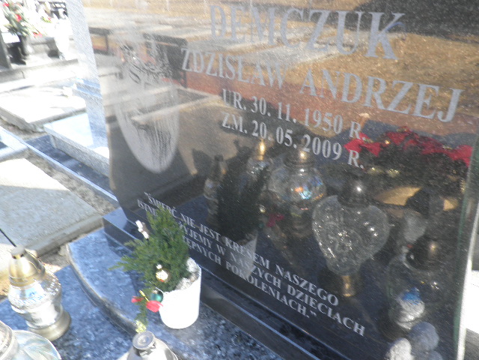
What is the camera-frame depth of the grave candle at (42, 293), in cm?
95.2
